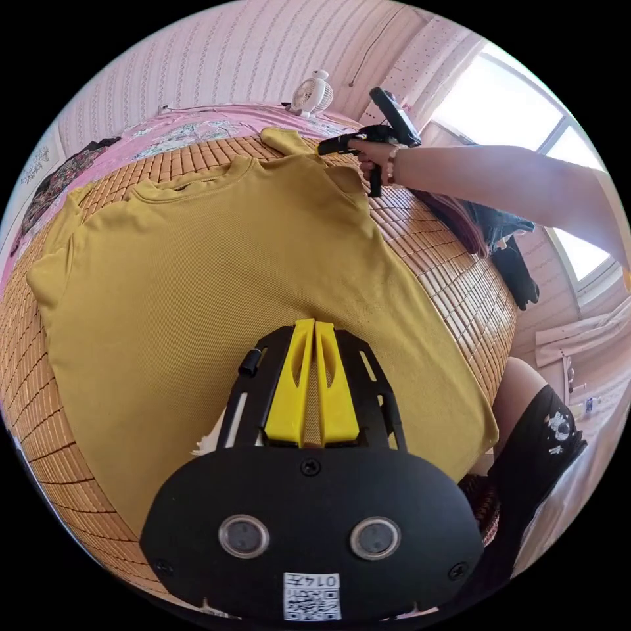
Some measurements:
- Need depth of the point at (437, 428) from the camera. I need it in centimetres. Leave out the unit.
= 16.8
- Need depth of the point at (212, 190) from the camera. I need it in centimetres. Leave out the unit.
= 20.4
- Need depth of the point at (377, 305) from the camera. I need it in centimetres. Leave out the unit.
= 20.3
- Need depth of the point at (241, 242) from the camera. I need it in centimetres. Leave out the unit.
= 18.5
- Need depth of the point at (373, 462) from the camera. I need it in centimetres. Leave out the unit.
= 4.7
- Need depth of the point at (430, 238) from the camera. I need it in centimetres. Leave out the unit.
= 34.2
